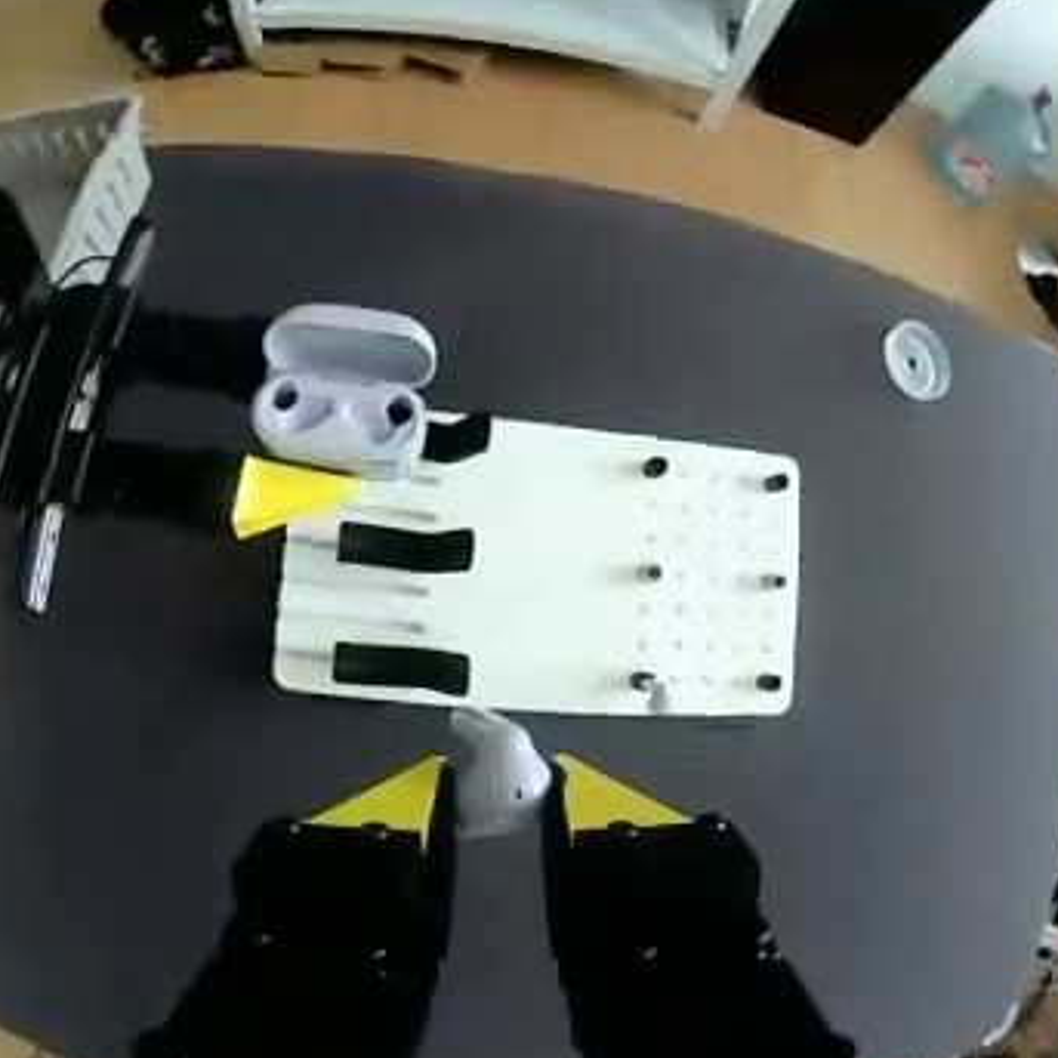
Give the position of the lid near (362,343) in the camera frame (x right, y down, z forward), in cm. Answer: (-4.4, -5.2, 17.3)
